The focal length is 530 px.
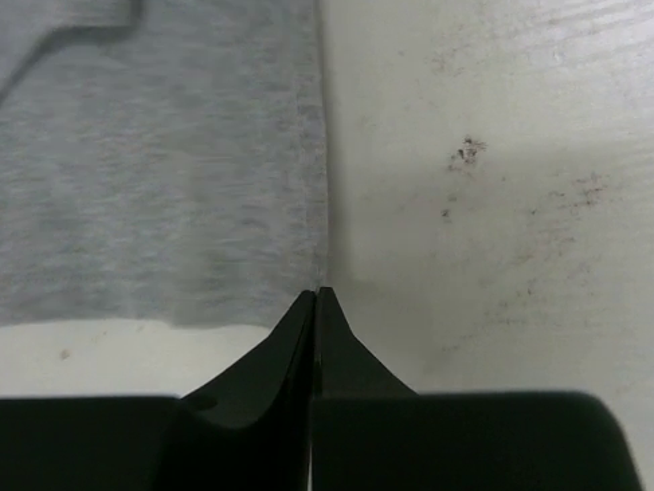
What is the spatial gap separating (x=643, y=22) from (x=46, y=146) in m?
0.199

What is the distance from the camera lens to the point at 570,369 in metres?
0.142

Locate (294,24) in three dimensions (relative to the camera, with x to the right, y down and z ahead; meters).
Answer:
(-0.009, -0.063, 0.148)

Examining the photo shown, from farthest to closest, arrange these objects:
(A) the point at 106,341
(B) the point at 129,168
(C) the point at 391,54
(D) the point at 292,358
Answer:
(A) the point at 106,341 > (B) the point at 129,168 > (C) the point at 391,54 > (D) the point at 292,358

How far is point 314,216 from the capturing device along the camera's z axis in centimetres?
16.0

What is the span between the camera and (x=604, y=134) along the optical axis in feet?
0.410

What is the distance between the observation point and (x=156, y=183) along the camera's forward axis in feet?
0.602

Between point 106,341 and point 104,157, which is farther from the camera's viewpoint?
point 106,341

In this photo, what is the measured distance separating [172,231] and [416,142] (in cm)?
9.1

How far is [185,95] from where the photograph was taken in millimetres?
170

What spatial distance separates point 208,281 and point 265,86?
2.71 inches

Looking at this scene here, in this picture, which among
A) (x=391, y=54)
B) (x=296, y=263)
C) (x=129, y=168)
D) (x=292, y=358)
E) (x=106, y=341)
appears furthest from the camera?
(x=106, y=341)

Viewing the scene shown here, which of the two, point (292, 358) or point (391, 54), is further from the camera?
point (391, 54)

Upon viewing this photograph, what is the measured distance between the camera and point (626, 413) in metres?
0.138

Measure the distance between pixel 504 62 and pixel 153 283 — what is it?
0.140m

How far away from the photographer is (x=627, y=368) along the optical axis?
13.5 cm

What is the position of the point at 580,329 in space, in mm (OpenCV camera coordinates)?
(67, 22, 138)

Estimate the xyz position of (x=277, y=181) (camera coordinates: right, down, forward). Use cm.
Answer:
(-1.5, -2.0, 16.3)

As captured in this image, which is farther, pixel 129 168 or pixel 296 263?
pixel 129 168

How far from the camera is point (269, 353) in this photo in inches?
3.89

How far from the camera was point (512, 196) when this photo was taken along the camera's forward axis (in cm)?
13.8

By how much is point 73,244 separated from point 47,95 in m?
0.057

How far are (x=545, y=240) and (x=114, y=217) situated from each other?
0.148 m
